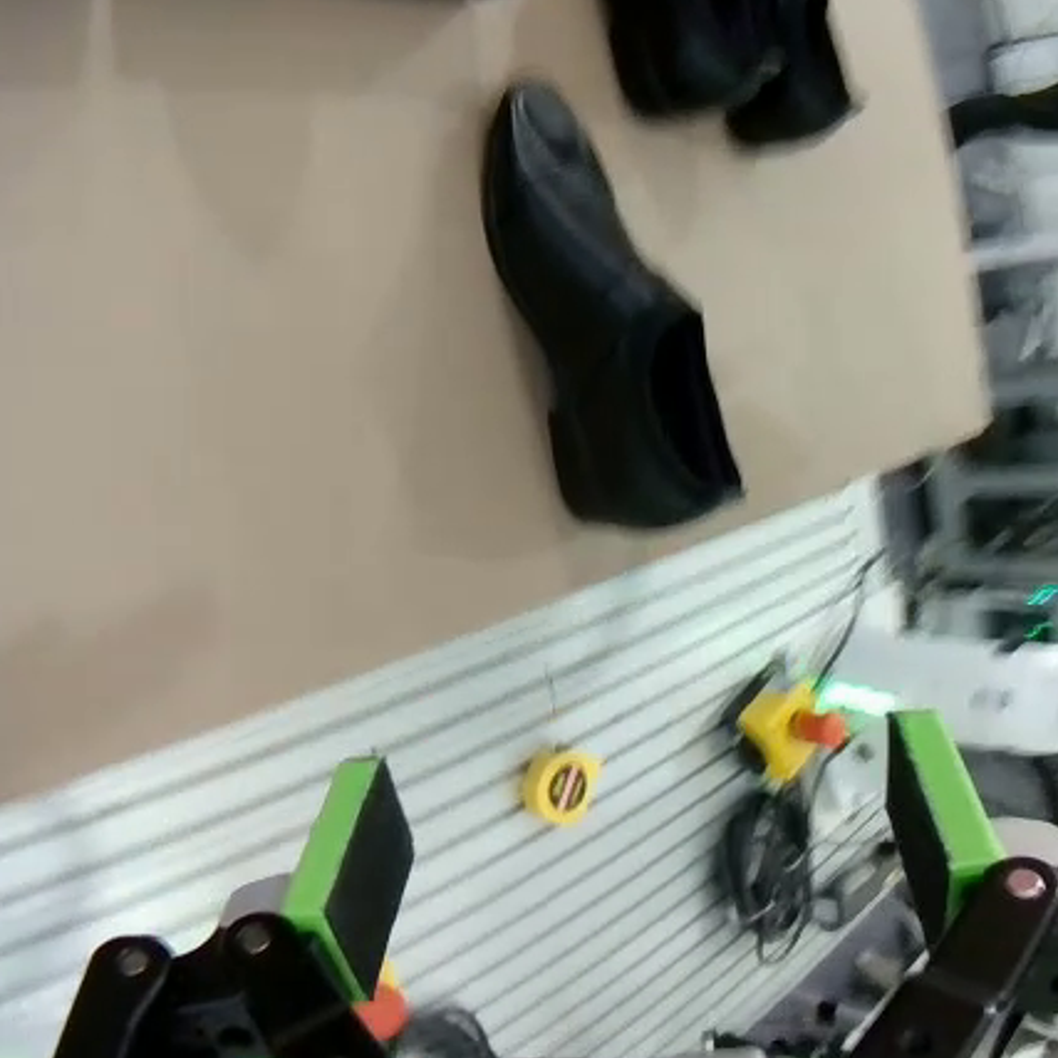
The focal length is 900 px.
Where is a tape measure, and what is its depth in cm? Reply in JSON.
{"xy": [563, 776], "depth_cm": 68.1}
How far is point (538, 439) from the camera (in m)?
0.511
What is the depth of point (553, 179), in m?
0.471
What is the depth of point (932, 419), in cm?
88.4
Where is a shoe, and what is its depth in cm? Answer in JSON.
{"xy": [640, 447], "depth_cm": 46.0}
